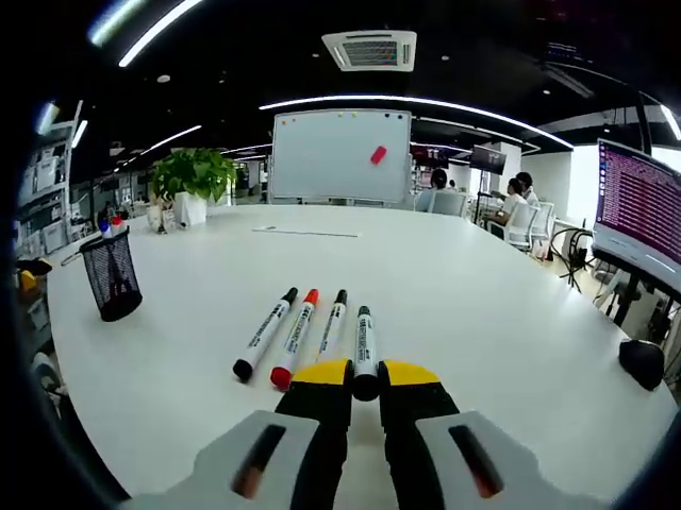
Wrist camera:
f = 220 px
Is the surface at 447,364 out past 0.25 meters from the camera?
Nope
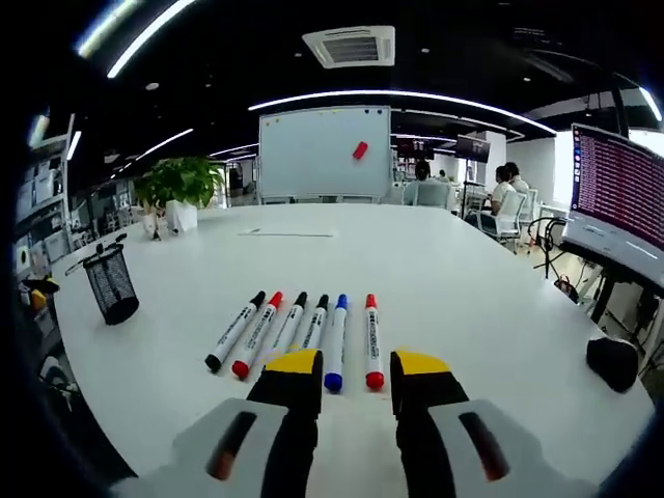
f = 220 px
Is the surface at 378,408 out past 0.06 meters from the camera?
Yep
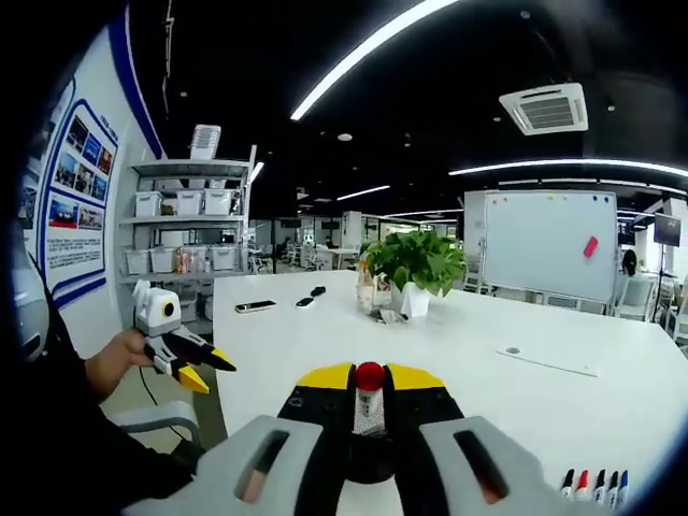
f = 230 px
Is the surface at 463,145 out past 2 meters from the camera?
Yep
